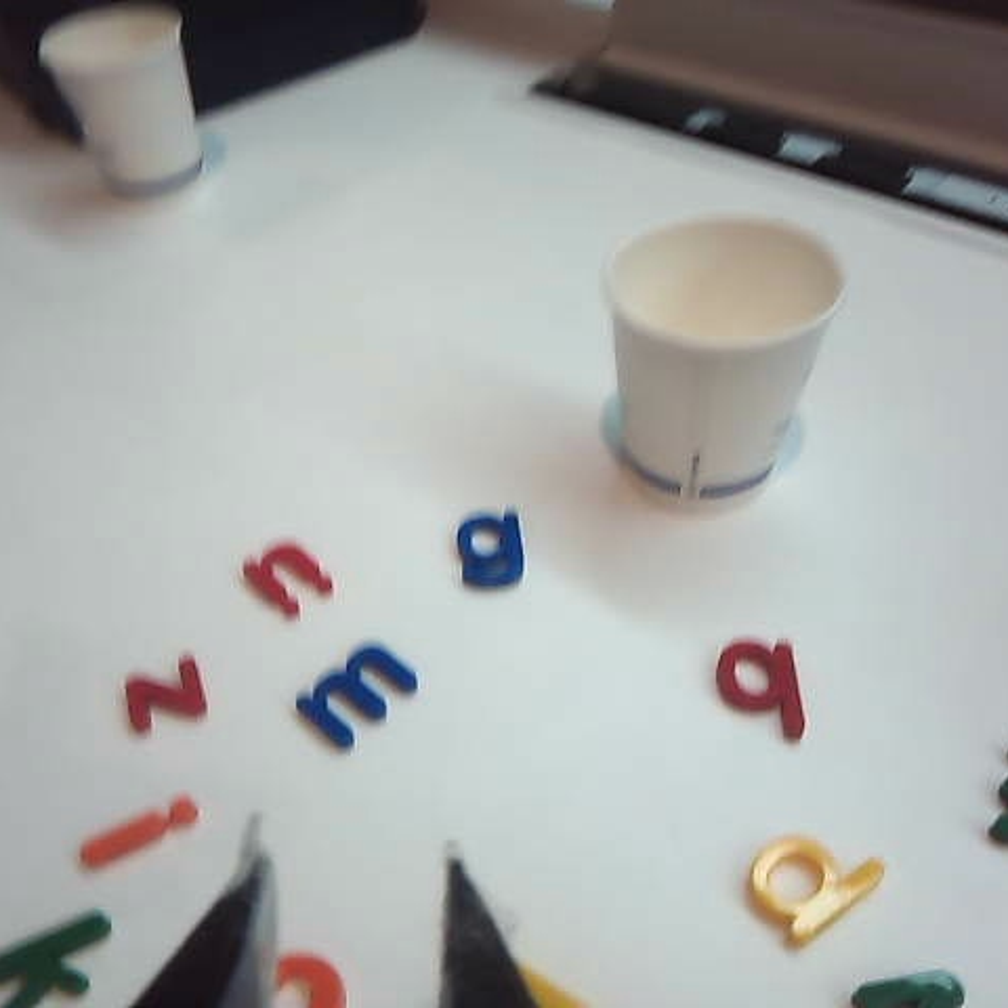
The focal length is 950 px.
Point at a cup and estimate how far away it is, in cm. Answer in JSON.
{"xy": [721, 303], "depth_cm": 33.7}
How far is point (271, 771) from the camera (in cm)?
28.1
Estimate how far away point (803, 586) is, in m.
0.315
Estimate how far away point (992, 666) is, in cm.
29.0
